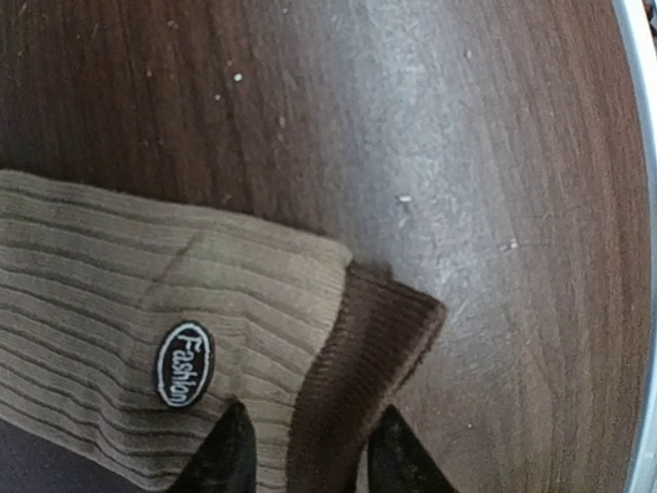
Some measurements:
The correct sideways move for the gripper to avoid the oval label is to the right.
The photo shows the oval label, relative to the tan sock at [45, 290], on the right.
